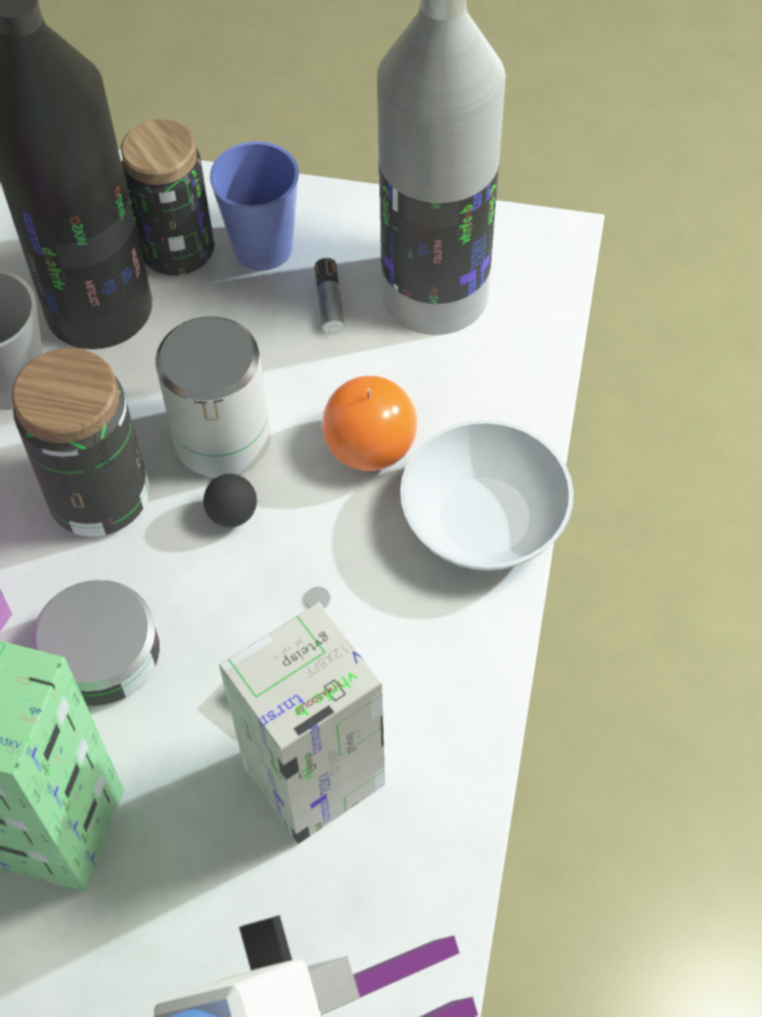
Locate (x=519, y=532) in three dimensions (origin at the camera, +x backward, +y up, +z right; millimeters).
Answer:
(-1120, -18, 102)

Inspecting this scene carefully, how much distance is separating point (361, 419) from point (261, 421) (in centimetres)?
7.7

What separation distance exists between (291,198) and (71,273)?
18.2 cm

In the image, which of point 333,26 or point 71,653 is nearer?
point 71,653

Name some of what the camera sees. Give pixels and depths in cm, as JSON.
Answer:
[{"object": "bottle", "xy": [67, 186], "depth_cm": 105.8}, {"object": "cup", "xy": [255, 185], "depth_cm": 124.1}]

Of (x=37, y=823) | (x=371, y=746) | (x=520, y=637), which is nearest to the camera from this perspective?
(x=37, y=823)

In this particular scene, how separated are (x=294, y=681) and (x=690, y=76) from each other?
1.585 meters

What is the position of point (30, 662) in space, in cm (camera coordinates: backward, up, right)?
(-84.5, -8.6, -19.5)

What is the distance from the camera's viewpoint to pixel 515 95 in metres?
2.187

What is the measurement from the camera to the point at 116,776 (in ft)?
3.284

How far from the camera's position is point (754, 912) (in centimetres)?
158.3

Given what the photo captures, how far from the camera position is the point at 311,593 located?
1099 mm

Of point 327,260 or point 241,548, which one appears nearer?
point 241,548

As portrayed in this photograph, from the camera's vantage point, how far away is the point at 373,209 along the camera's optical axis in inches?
50.68

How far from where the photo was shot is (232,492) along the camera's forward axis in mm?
1100

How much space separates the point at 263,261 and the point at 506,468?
275 mm

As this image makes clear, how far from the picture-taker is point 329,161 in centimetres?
212.7

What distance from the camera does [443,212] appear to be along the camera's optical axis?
109.3 centimetres
